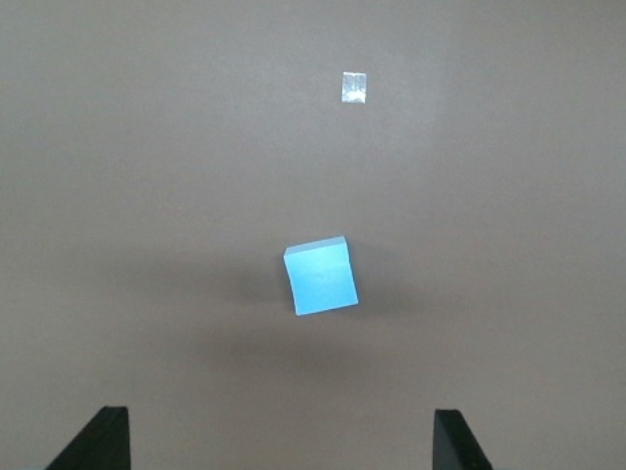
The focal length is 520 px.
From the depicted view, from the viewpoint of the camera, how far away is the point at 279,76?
0.518 m

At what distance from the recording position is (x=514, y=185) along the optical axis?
53.6cm

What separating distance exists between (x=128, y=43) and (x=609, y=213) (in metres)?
0.527

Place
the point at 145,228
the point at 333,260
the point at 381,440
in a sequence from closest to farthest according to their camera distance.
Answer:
1. the point at 333,260
2. the point at 145,228
3. the point at 381,440

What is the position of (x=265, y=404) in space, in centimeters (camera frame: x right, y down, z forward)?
(-5.2, 18.6, 57.1)

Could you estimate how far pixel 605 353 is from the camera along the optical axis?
56.3 cm

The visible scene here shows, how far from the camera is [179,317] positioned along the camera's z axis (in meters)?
0.555

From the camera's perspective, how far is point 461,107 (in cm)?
52.3

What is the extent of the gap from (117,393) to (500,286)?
0.431 meters

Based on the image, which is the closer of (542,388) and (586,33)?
(586,33)

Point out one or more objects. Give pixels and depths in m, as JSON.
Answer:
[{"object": "cube", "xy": [322, 277], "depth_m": 0.498}]

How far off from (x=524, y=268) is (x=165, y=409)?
0.418 metres

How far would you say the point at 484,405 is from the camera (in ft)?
1.873

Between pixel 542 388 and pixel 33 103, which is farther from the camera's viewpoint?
pixel 542 388

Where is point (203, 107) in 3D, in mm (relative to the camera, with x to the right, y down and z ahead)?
(-112, -130, 522)

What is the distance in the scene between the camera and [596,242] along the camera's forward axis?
545 mm

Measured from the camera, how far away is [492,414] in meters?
0.573

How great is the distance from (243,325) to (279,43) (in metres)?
0.296
